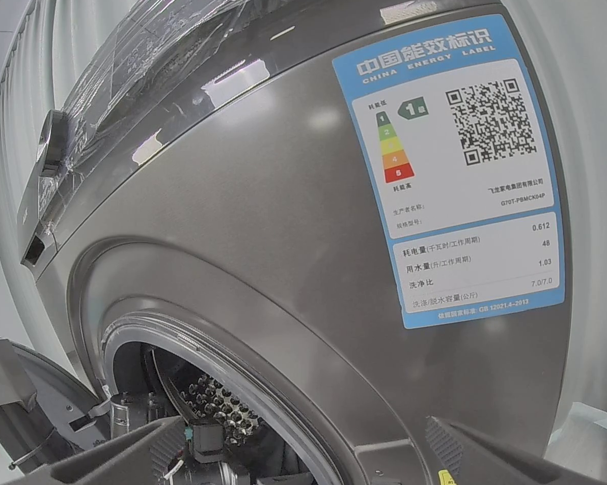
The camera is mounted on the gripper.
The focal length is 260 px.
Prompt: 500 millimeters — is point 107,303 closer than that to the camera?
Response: Yes.

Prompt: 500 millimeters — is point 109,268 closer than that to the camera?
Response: Yes.

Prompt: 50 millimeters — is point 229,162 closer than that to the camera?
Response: No.

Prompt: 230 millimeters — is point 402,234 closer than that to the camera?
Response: Yes.

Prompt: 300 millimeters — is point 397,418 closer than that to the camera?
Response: Yes.

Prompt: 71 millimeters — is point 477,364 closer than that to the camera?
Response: No.

